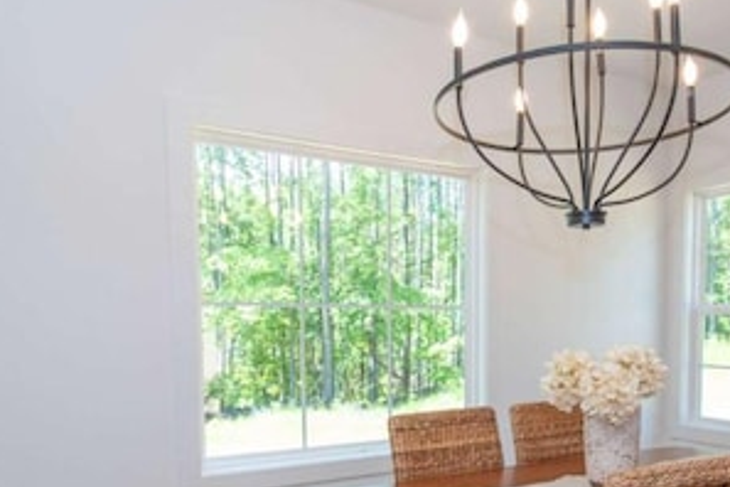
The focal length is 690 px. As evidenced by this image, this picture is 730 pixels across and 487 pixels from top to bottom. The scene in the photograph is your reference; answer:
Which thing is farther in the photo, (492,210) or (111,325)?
(492,210)

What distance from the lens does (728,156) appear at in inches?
154

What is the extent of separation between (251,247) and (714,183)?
2.72m

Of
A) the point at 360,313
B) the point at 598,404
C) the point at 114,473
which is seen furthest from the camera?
the point at 360,313

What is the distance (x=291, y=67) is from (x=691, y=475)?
2596mm

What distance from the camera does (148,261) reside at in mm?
3044

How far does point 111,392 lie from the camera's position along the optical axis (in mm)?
2928

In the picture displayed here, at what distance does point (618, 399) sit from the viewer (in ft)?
6.24

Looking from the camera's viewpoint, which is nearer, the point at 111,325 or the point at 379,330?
the point at 111,325

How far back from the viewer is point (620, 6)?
3264 mm

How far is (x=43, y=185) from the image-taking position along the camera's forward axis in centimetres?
291

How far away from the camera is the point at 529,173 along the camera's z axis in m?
3.90

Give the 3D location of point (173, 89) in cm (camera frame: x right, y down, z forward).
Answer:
(-75, -60, 315)

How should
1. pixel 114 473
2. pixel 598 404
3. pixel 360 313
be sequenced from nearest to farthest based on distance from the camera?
1. pixel 598 404
2. pixel 114 473
3. pixel 360 313

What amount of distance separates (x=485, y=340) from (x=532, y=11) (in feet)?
5.34

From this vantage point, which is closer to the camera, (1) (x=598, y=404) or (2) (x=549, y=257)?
(1) (x=598, y=404)

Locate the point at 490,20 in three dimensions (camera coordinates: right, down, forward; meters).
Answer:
(0.65, -1.07, 3.58)

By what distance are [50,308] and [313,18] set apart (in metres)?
1.68

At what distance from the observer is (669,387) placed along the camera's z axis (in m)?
4.11

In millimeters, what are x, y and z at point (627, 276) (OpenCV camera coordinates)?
(1635, 204, 4107)

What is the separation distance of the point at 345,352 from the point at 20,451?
1410 mm

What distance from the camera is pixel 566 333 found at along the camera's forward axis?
3.86 m

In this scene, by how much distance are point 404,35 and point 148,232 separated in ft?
5.07
